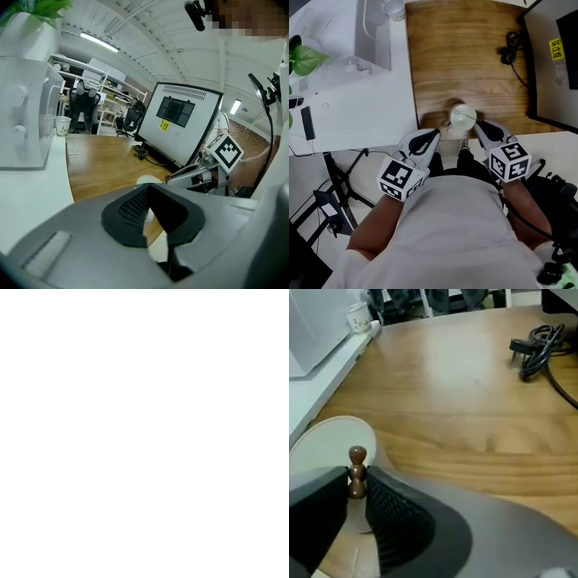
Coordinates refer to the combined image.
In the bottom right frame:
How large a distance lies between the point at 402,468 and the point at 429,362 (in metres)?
0.220

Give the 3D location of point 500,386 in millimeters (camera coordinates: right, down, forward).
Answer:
(105, -66, 286)

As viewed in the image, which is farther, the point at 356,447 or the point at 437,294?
the point at 437,294

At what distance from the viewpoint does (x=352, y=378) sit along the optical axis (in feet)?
1.164

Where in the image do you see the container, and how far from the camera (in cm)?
[317,445], 13.6 cm

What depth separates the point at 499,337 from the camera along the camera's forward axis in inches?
14.38

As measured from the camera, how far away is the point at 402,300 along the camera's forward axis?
183.0 cm

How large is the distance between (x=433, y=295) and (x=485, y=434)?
1565 millimetres

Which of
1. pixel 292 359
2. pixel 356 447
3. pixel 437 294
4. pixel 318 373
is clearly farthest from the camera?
pixel 437 294

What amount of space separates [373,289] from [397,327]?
5.997ft

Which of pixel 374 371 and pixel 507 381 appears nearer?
pixel 507 381

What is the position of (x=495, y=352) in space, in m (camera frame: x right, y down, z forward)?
(0.125, -0.142, 0.336)

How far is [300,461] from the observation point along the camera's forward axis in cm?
12.6

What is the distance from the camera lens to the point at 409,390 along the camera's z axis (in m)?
0.308

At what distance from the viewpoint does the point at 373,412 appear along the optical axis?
0.944 ft

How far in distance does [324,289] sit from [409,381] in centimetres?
34.4

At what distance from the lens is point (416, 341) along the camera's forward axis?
41.1 cm

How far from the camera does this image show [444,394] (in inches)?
11.55
